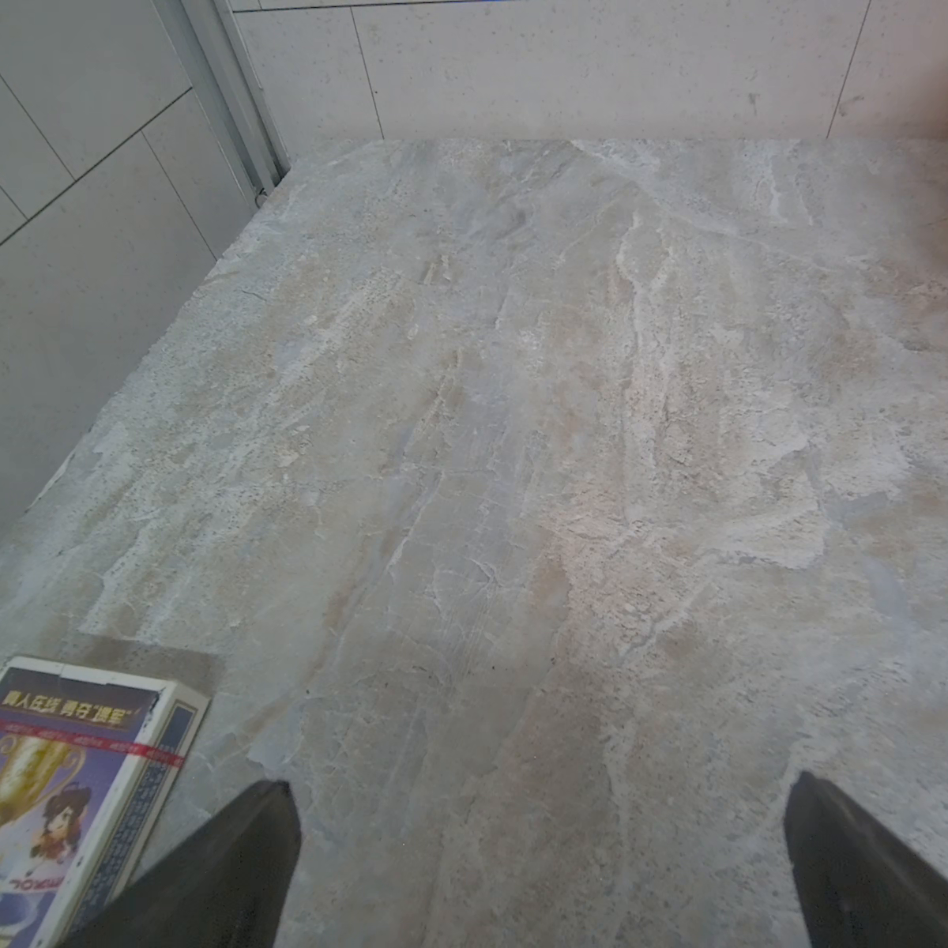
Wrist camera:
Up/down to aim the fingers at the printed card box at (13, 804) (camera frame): down
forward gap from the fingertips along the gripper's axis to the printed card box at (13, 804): 27mm
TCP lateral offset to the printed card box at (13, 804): 139mm left
